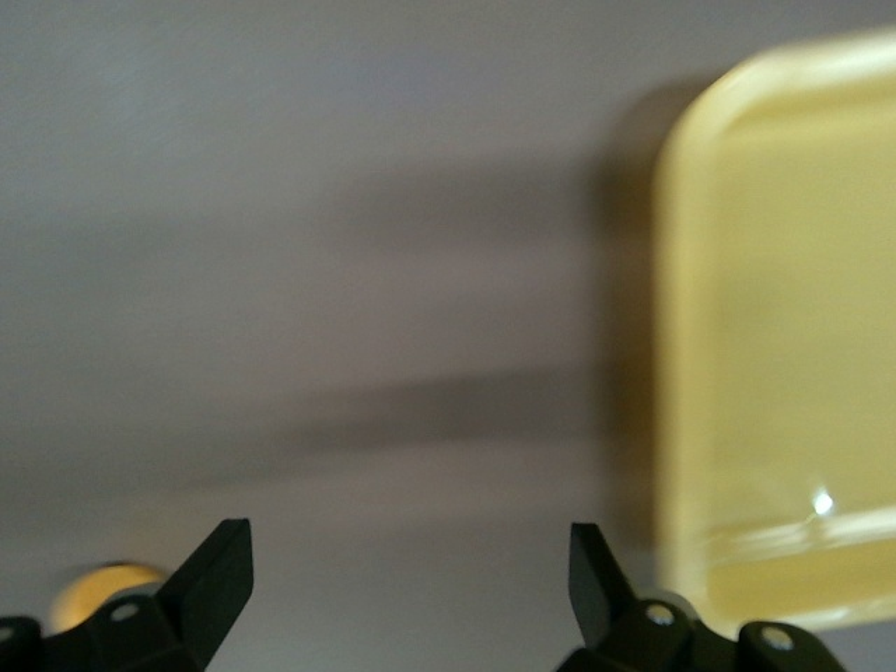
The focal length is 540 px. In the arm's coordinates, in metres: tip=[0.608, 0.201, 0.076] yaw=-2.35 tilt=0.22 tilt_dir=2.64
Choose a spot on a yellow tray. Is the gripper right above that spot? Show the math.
Yellow tray: at (776, 181)
Where the gripper would land: (413, 417)
Gap right in the image: about 0.148 m
Gap up in the image: about 0.098 m
Image right, in the arm's axes = (cos(yaw), sin(yaw)) = (cos(-2.35), sin(-2.35)) = (-0.703, -0.711)
Image up, in the arm's axes = (-sin(yaw), cos(yaw)) = (0.711, -0.703)
Move = gap right * image right + gap up * image up = 0.148 * (-0.703, -0.711) + 0.098 * (0.711, -0.703) = (-0.034, -0.174) m
New position = tip + move = (0.608, 0.201) + (-0.034, -0.174) = (0.574, 0.027) m
Length of the move = sqrt((-0.034)^2 + (-0.174)^2) = 0.177 m
Lined up (within 0.02 m)? 0.177 >= 0.02, so no
